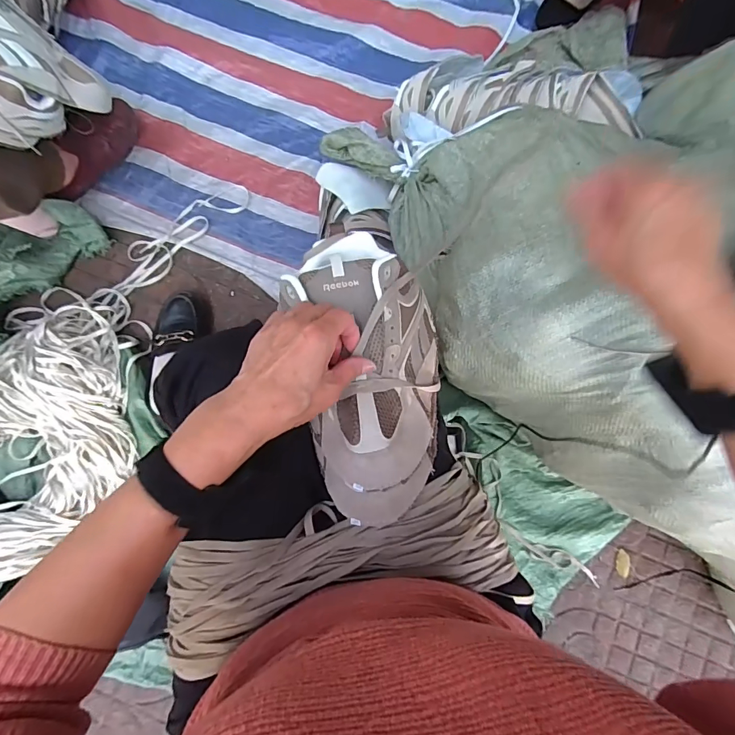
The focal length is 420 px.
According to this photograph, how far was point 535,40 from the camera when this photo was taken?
0.860 metres

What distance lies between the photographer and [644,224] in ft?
0.887

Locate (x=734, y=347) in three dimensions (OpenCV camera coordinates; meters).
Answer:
(0.222, -0.012, 0.253)

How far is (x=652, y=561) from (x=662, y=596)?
57 mm

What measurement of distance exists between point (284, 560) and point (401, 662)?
0.162 m

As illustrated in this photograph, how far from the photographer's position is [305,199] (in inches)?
34.12

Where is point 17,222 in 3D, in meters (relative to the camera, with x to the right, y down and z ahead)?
(-0.627, -0.259, 0.746)

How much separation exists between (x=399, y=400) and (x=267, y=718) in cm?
24.3

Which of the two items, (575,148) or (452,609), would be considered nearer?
(452,609)

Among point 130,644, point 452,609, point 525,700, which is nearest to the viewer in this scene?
point 525,700

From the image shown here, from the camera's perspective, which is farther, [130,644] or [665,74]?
[665,74]

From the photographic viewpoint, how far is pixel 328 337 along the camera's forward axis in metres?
0.316

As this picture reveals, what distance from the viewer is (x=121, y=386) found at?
29.42 inches

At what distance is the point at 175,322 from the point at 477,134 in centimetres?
59.1

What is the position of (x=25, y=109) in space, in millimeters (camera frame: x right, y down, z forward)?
(-449, -339, 547)

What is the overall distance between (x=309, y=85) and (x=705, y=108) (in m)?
0.728

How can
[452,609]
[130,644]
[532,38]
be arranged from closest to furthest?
[452,609] < [130,644] < [532,38]

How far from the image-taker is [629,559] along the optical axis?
764mm

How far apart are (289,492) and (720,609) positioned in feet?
2.792

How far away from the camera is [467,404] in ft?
2.304

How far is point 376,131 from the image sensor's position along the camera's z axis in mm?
817

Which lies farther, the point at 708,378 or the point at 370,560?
the point at 370,560

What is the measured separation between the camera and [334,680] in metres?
0.230
